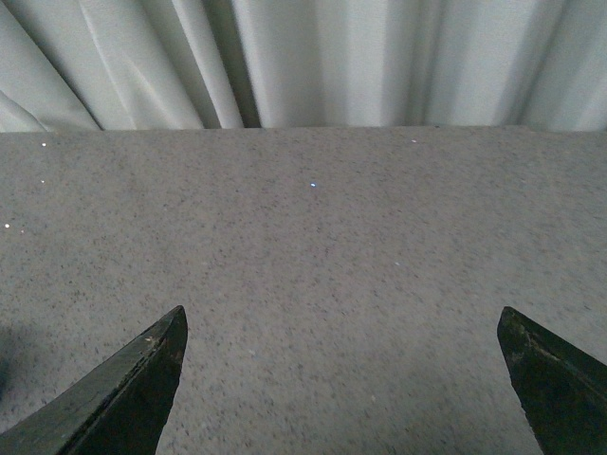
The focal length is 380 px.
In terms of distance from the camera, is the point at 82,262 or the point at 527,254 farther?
the point at 82,262

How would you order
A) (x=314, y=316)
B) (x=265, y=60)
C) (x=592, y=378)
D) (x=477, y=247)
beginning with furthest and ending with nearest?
1. (x=265, y=60)
2. (x=477, y=247)
3. (x=314, y=316)
4. (x=592, y=378)

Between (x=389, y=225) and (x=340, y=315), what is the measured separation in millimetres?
108

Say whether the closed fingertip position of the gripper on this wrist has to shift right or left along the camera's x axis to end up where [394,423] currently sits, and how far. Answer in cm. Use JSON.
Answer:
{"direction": "right", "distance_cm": 5.6}

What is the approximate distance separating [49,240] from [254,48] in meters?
0.311

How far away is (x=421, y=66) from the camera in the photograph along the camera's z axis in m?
0.457

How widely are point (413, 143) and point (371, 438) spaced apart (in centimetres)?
32.0

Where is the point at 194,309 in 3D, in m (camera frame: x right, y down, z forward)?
(-0.098, 0.069, 0.338)

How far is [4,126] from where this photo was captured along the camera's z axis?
1.725 feet

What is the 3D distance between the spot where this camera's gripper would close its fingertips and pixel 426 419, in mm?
212

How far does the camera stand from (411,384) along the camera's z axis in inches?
10.98

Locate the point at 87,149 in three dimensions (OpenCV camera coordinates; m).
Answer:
(-0.292, -0.112, 0.507)

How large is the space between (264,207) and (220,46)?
207mm

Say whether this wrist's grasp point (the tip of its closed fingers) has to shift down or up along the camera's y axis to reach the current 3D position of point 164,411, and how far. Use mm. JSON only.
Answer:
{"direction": "down", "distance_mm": 19}

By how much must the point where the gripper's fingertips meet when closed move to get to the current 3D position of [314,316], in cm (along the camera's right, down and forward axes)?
(0.1, 4.9, 22.1)

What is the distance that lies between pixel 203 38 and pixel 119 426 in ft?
1.423

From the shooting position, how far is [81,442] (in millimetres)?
60

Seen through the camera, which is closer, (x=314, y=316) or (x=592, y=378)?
(x=592, y=378)

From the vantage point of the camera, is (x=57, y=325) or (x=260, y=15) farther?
(x=260, y=15)

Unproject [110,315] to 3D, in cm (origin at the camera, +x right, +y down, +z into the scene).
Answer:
(-17.8, 7.6, 34.4)

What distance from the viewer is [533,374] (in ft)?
0.281

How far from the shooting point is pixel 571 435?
0.249 feet

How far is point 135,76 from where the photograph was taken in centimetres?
45.5

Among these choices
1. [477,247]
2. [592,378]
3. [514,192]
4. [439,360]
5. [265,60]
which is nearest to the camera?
[592,378]

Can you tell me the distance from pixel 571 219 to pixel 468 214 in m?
0.093

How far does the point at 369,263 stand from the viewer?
0.347 metres

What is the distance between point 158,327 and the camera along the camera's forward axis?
87 millimetres
